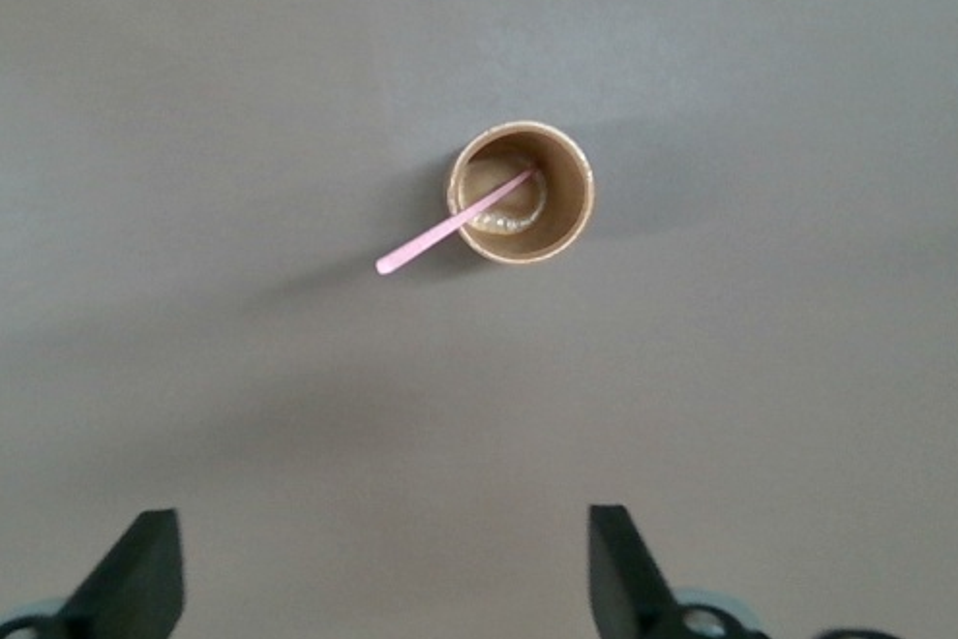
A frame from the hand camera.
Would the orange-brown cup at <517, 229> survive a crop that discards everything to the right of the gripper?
no

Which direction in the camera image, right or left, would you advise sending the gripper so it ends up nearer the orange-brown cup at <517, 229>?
right

